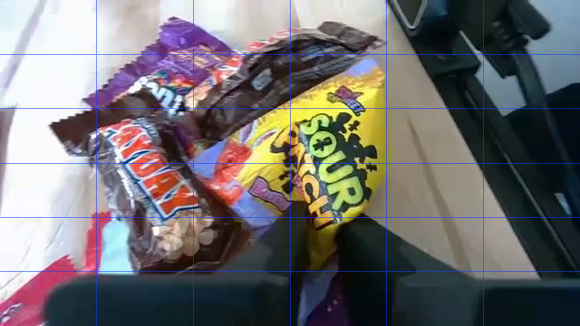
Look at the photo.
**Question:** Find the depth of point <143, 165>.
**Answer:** 0.108 m

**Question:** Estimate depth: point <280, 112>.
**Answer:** 0.103 m

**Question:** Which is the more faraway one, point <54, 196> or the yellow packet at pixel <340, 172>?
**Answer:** Point <54, 196>

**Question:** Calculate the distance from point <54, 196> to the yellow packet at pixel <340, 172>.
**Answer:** 0.126 m

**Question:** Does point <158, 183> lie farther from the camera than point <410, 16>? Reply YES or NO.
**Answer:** NO

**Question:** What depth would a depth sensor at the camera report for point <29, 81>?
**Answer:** 0.164 m

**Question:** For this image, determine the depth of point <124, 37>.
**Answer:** 0.173 m

